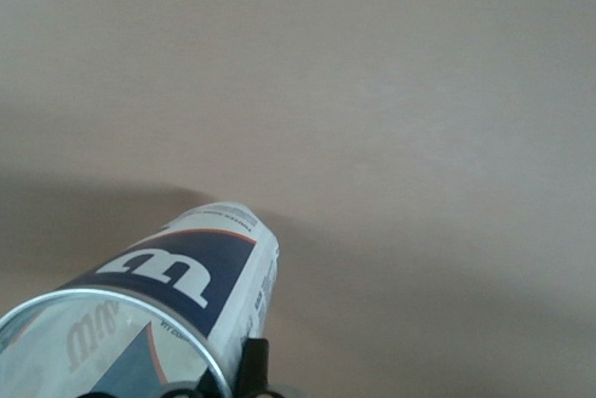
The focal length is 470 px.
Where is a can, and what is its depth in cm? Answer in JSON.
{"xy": [165, 313], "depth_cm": 12.1}
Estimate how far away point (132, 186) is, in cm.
35.2
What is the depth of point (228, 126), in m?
0.355
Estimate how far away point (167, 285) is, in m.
0.133
